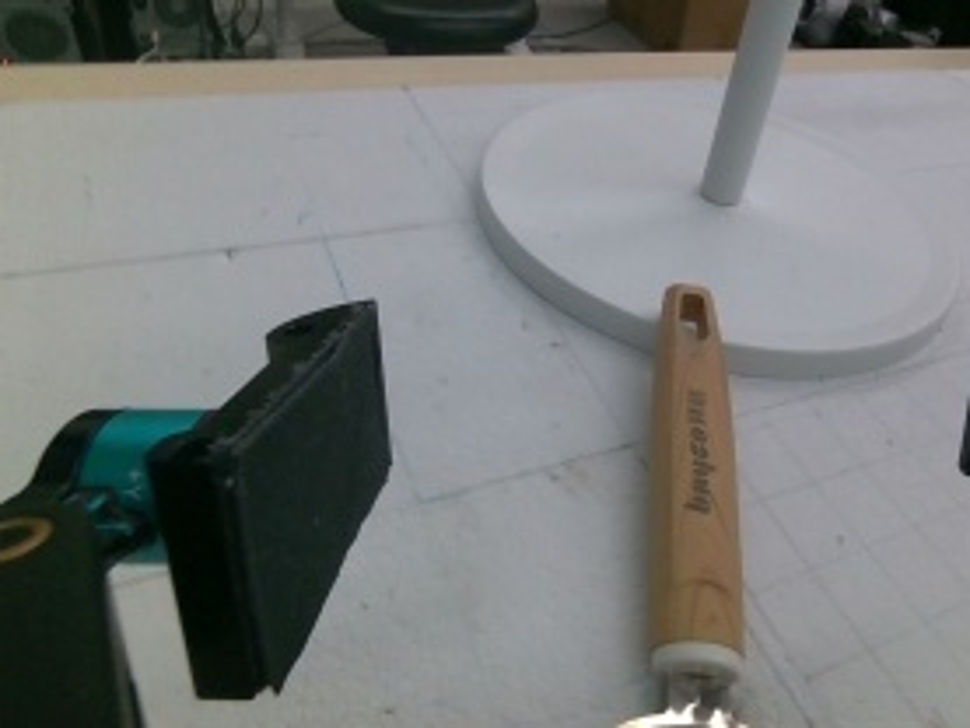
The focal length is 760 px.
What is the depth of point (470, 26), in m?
1.111
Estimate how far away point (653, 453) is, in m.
0.200
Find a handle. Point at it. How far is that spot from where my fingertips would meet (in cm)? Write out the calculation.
Where the fingertips would meet: at (672, 349), depth: about 11.2 cm
Handle: at (691, 460), depth: about 19.1 cm
Forward = object depth - fingertip depth = 19.1 - 11.2 = 7.9 cm
Right of the fingertips: about 1.3 cm
Down from the fingertips: about 3.3 cm
Straight-line distance = sqrt(forward^2 + right^2 + down^2) = sqrt(7.9^2 + 1.3^2 + 3.3^2) = 8.7 cm
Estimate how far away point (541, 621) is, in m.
0.175
